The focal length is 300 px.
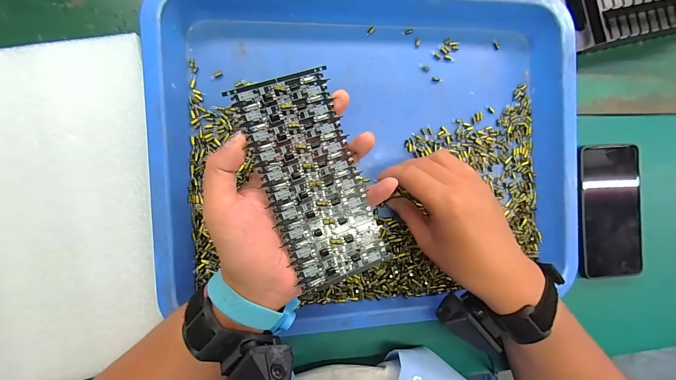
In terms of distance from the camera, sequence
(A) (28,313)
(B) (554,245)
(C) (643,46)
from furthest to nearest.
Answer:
(C) (643,46), (B) (554,245), (A) (28,313)

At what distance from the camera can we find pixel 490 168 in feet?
1.155

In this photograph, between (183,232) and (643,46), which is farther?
(643,46)

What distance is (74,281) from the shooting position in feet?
0.952

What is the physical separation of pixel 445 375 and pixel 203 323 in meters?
0.257

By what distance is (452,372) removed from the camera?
33.1 centimetres

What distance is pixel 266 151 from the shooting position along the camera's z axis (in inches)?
9.11

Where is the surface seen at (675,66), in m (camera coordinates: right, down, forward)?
(0.452, -0.165, 0.404)

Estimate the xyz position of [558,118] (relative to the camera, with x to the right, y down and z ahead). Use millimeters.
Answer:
(243, -79, 334)

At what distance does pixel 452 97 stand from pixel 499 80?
0.065 m

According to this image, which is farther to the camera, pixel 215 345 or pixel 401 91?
pixel 401 91

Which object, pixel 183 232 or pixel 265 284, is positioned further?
pixel 183 232

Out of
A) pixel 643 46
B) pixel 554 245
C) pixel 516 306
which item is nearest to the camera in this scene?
pixel 516 306

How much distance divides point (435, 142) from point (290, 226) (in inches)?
7.77

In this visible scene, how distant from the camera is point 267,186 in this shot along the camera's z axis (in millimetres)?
231

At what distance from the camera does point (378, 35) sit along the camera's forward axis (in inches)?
13.05

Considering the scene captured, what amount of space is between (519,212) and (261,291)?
0.307m

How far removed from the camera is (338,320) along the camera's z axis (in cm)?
30.0

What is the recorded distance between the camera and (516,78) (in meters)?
0.359

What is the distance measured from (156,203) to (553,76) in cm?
43.2

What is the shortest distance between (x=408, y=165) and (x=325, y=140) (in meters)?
0.085

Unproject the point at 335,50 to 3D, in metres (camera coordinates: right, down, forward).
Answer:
(-0.003, -0.152, 0.327)

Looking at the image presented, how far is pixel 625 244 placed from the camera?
1.223ft
